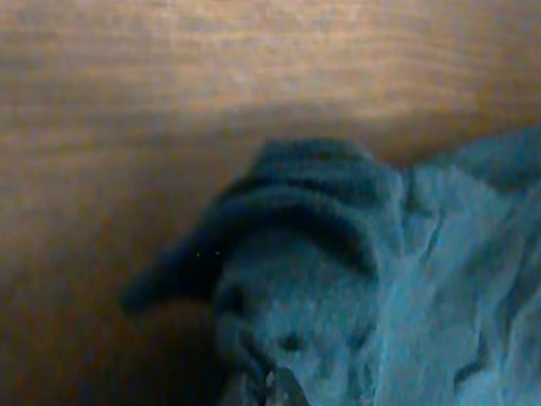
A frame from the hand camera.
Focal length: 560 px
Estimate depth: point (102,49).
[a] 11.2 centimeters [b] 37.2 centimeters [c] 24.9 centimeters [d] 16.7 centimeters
[d]
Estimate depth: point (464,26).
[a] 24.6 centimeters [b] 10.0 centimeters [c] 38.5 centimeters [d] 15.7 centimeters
[a]
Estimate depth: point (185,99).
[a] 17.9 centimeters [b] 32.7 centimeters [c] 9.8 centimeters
[a]
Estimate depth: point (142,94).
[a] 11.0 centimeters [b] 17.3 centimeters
[b]
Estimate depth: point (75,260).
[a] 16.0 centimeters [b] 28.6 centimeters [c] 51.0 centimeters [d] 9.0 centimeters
[a]
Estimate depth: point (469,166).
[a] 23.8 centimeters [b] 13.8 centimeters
[a]
